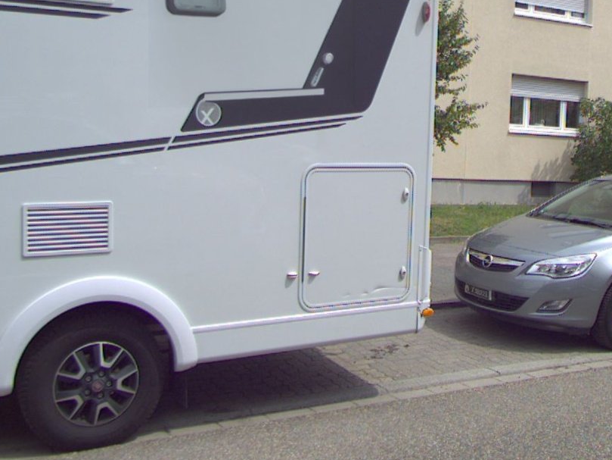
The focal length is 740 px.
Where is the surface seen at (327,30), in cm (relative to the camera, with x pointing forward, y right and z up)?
(437, 14, 114)

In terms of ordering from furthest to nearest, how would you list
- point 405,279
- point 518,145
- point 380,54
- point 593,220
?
1. point 518,145
2. point 593,220
3. point 405,279
4. point 380,54

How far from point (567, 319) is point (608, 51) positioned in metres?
14.8

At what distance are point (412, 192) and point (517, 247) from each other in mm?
2023

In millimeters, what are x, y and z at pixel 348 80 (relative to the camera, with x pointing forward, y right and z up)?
(4501, 262, 876)

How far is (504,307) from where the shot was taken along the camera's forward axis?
6.50 m

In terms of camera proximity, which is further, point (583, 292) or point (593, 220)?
point (593, 220)

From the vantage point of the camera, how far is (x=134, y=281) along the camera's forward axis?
4108 millimetres

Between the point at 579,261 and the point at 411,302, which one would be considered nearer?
the point at 411,302

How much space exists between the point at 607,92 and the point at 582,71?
976mm

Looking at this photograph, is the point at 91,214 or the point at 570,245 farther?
the point at 570,245

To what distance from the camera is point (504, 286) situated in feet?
21.0

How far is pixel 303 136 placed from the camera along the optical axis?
4458 mm

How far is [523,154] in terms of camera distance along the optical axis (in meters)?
18.1

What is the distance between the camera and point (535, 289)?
6258 mm

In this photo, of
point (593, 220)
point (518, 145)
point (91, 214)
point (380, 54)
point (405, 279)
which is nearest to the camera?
point (91, 214)

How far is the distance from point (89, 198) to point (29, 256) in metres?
0.40

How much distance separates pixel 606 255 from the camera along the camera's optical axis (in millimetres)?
6190

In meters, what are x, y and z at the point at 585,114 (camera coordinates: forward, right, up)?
(18.66, 7.28, 2.86)

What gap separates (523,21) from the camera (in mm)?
17709

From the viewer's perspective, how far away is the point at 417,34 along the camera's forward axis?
4.67 m

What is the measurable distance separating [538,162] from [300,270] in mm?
15131

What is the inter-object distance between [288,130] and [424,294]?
1354mm
